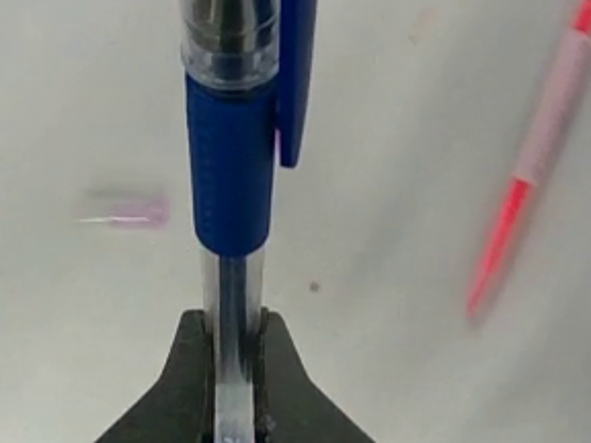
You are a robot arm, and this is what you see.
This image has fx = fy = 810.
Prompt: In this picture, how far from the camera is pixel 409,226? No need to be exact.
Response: 27 centimeters

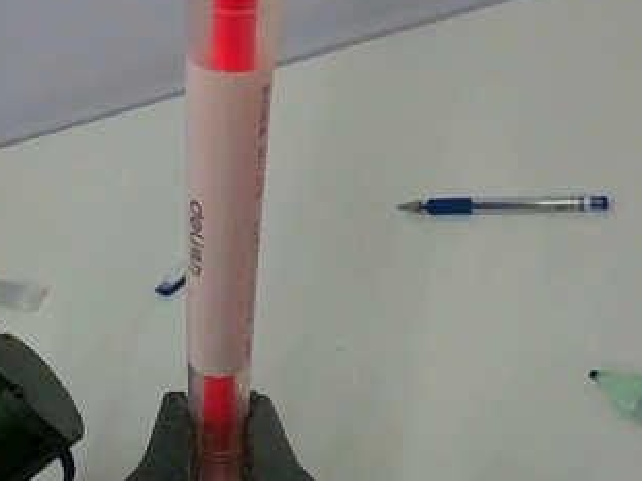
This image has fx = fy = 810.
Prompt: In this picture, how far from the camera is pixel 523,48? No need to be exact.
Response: 64 centimeters

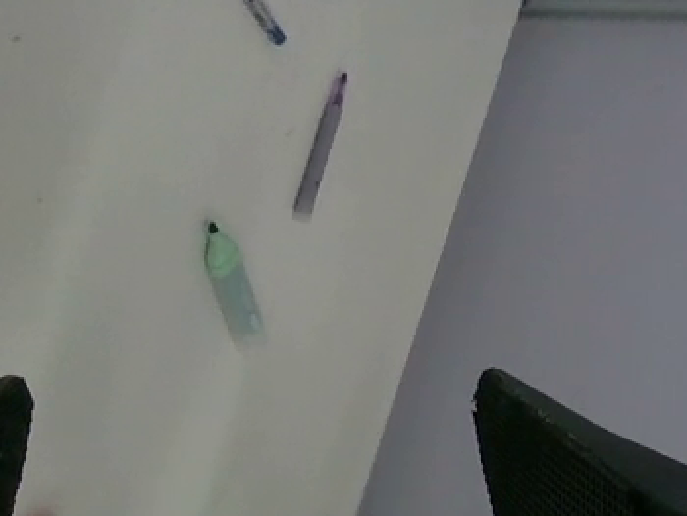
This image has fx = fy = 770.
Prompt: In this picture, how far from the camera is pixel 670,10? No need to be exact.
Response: 78 centimeters

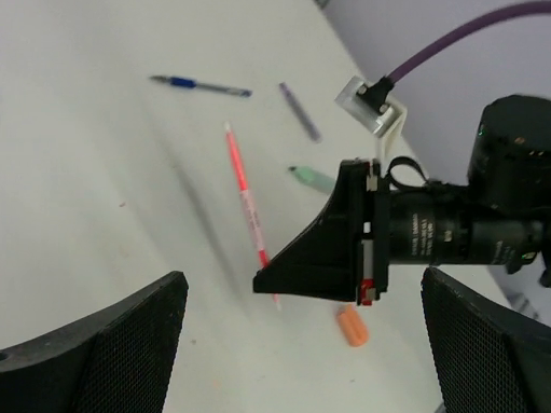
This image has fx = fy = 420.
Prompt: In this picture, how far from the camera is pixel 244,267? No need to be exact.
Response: 43 centimeters

